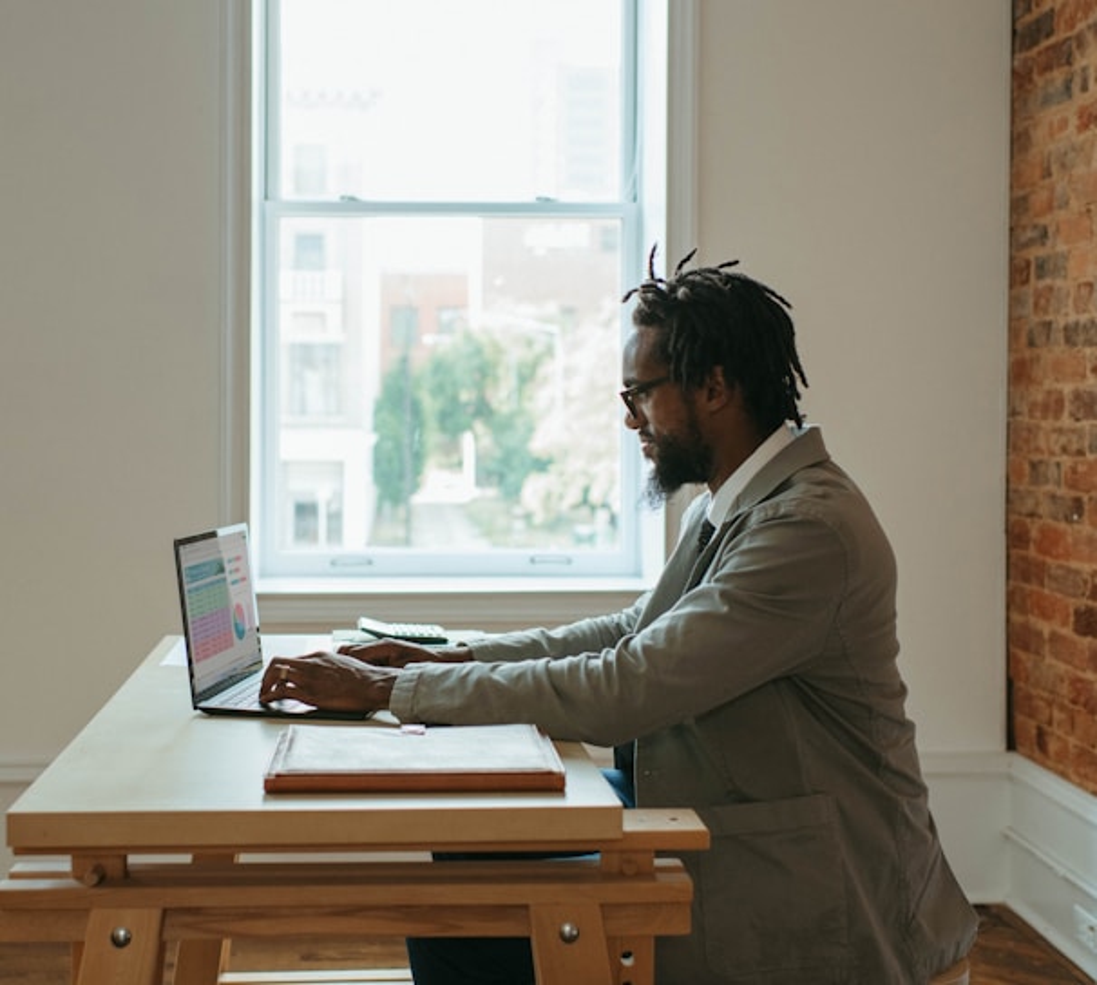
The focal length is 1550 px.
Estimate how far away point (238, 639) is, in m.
2.359
